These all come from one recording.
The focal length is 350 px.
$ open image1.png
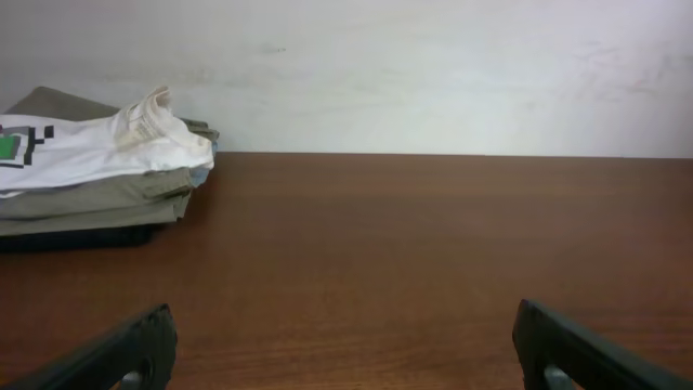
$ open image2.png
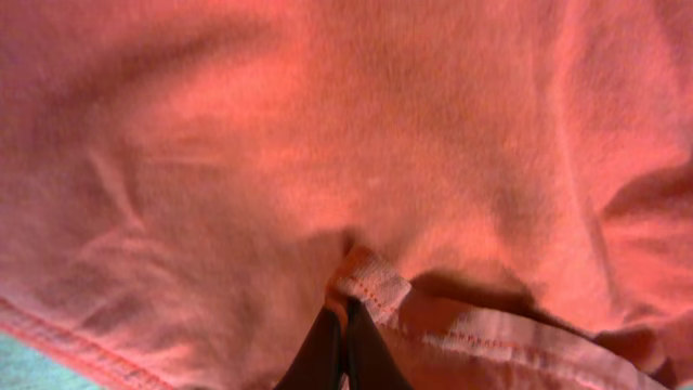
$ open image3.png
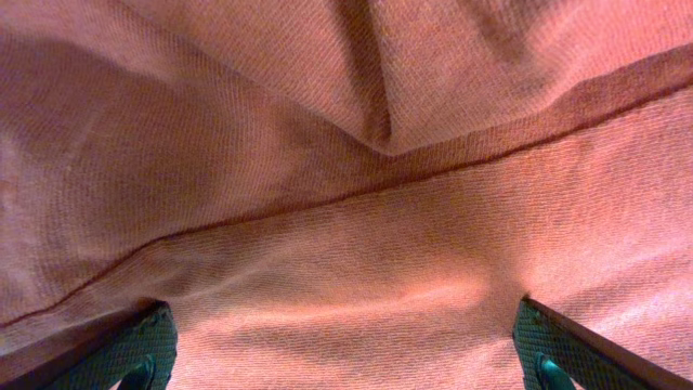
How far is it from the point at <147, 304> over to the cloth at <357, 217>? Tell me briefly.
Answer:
Somewhere around 6.0cm.
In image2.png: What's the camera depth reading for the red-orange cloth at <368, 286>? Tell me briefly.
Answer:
I'd say 10.1cm.
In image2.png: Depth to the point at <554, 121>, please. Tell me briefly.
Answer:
Close to 9.4cm.
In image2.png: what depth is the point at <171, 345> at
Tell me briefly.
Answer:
It's about 10.0cm away.
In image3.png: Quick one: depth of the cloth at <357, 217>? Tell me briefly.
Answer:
Somewhere near 8.7cm.
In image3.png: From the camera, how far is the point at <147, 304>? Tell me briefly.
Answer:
That's 9.2cm.
